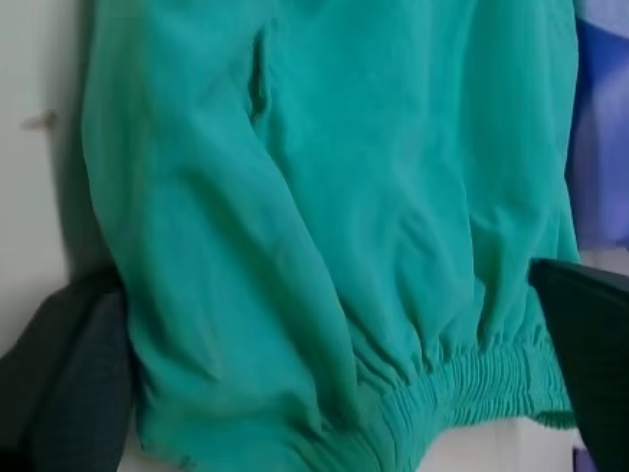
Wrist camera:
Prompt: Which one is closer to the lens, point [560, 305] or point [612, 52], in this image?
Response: Point [560, 305].

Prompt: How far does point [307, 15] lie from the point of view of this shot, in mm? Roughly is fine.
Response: 116 millimetres.

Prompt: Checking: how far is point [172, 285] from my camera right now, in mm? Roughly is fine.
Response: 82 millimetres.

